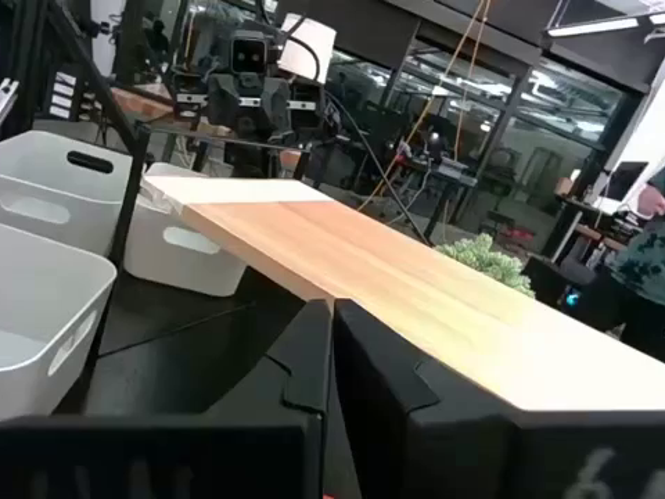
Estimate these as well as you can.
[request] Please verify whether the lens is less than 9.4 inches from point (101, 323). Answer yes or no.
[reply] no
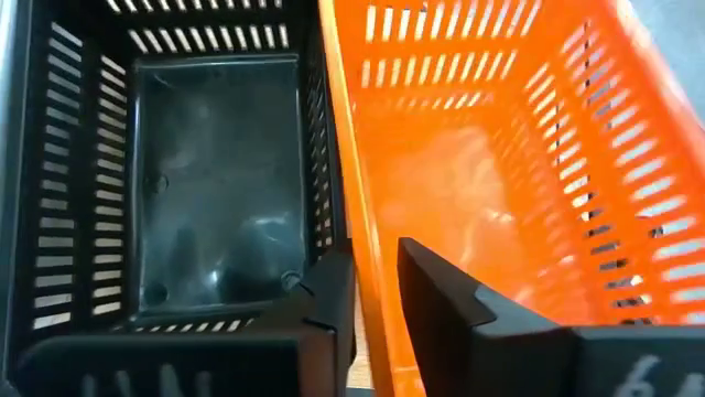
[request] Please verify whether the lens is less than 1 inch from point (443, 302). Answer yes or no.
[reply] no
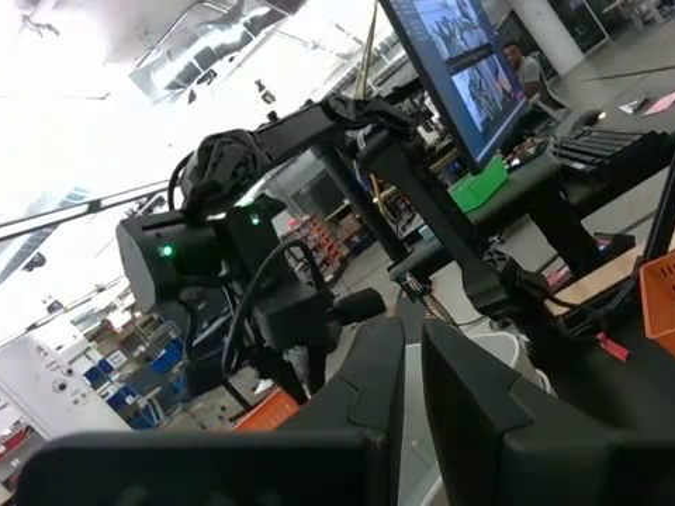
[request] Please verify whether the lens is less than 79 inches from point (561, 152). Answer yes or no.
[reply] yes
